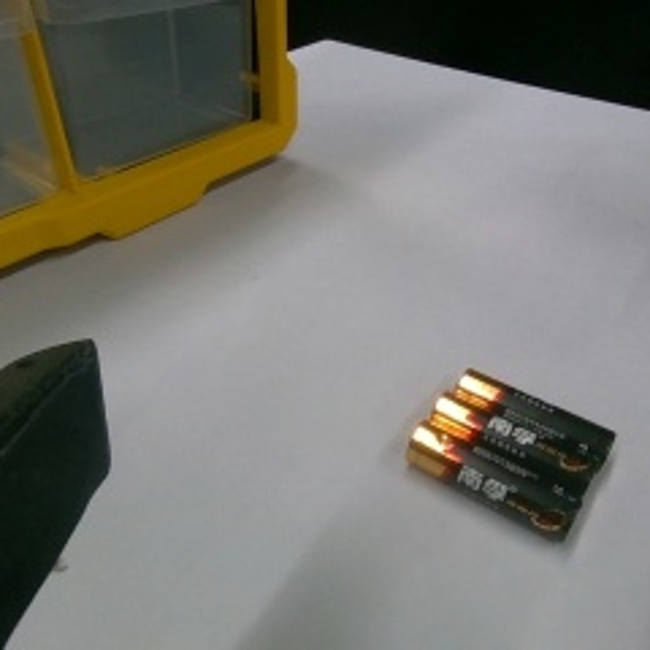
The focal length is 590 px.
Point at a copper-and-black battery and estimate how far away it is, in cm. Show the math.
Position in the image: (510, 494)
Opposite edges: (410, 438), (568, 527)
Size in pixels = sqrt((568 - 410)**2 + (527 - 438)**2) = 181 px
Physical size ~ 4.9 cm
Depth = focal length * physical size / size in pixels = 590 * 4.9 / 181 = 16.0 cm
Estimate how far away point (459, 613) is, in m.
0.15
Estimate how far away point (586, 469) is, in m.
0.17
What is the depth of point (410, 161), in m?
0.35
